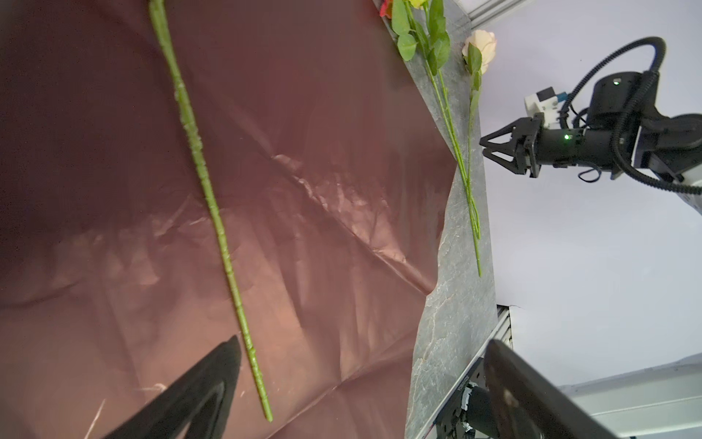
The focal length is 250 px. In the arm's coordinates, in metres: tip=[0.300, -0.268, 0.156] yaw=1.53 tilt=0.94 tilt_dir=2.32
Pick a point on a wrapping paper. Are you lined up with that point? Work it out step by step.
Wrapping paper: at (332, 165)
Where the gripper would land, going straight down: (229, 305)
Error right in the image ~ 0.097 m
Error up in the image ~ 0.127 m
Image right, in the arm's axes = (cos(yaw), sin(yaw)) = (cos(1.53), sin(1.53)) = (0.041, 0.999)
Image up, in the arm's axes = (-sin(yaw), cos(yaw)) = (-0.999, 0.041)
Move = error right * image right + error up * image up = 0.097 * (0.041, 0.999) + 0.127 * (-0.999, 0.041) = (-0.123, 0.102) m
Target = tip + move = (0.300, -0.268) + (-0.123, 0.102) = (0.177, -0.166) m
Distance to move = sqrt((-0.123)**2 + 0.102**2) = 0.160 m
Lined up (within 0.02 m)? 0.160 >= 0.02, so no
